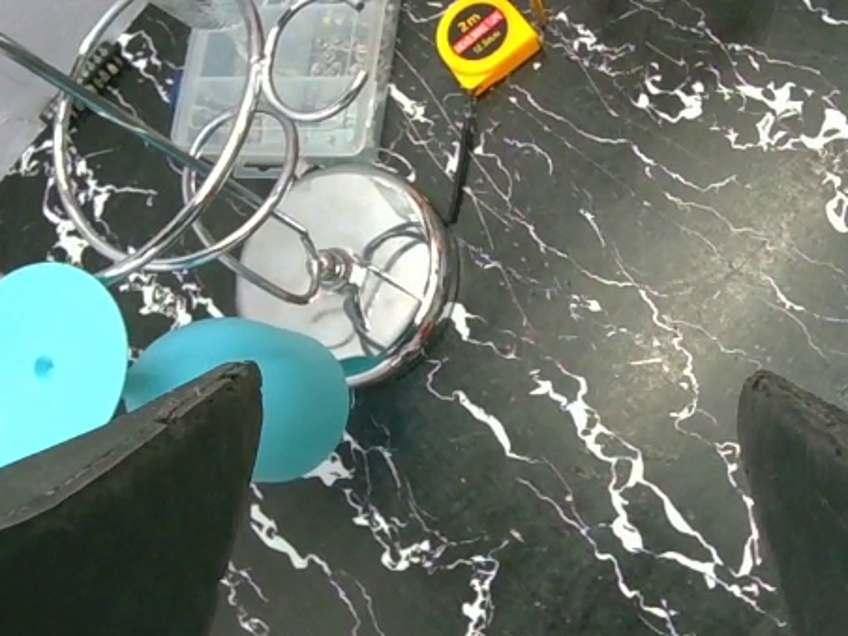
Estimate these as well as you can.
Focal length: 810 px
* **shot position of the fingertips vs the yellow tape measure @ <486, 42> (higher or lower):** Lower.
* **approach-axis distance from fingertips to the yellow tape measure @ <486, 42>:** 14 in.
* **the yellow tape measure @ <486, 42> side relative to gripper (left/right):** Left.
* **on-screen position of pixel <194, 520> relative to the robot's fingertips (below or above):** Below.
